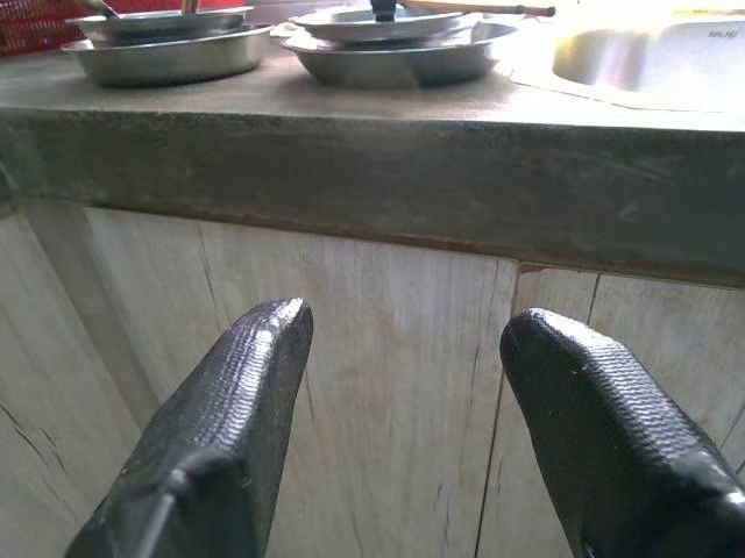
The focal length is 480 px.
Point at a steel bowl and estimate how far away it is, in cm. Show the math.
Pixel: (234, 52)
Endpoints: (83, 66), (265, 49)
Size in the image = √((265 − 83)² + (66 − 49)²) = 183 px
Physical size ≈ 15.6 cm
Depth = focal length × physical size / size in the image = 480 × 15.6 / 183 = 40.9 cm
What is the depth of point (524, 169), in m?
0.263
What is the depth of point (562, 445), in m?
0.077
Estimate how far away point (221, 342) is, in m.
0.077
